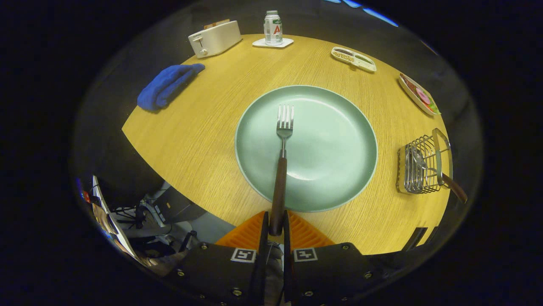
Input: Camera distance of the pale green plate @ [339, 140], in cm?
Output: Its depth is about 19.5 cm.
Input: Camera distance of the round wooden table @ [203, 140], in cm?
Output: Its depth is about 21.4 cm.
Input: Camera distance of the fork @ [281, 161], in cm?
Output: Its depth is about 17.4 cm.
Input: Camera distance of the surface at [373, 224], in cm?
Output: Its depth is about 15.6 cm.
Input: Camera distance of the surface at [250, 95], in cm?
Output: Its depth is about 24.1 cm.
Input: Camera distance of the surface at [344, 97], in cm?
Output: Its depth is about 18.9 cm.
